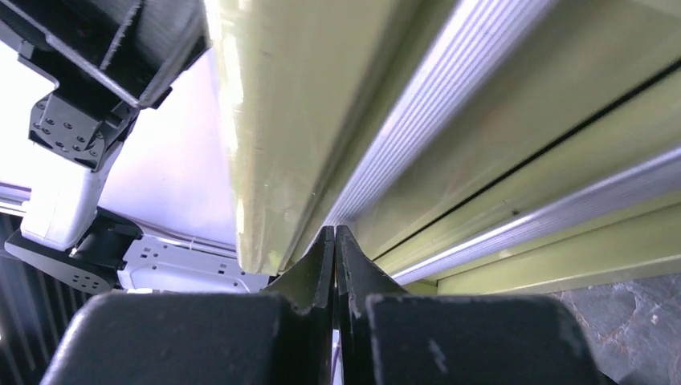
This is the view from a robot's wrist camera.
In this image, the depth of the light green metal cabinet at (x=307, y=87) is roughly 2.8 inches.
